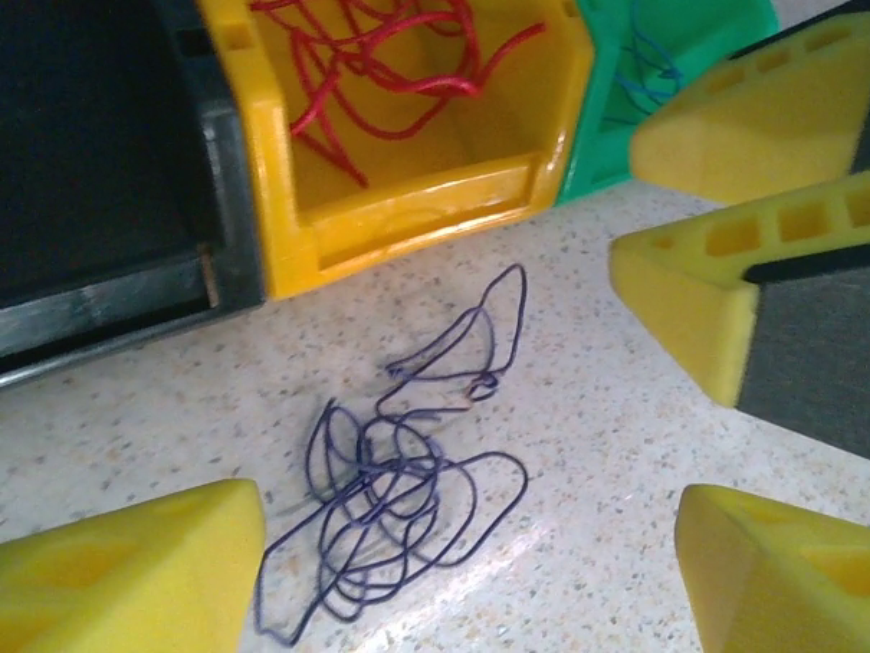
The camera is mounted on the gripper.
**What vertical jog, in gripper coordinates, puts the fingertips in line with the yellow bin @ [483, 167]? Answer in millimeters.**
26 mm up.

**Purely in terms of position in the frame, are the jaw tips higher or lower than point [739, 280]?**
Lower.

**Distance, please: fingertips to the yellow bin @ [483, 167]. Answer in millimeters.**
Roughly 136 mm.

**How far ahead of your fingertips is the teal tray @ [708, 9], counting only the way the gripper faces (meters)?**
Roughly 0.232 m.

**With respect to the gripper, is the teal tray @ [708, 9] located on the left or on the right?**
Right.

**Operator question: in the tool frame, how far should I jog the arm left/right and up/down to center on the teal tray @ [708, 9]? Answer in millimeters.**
112 mm right and 79 mm up.

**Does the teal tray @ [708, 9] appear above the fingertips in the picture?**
Yes.

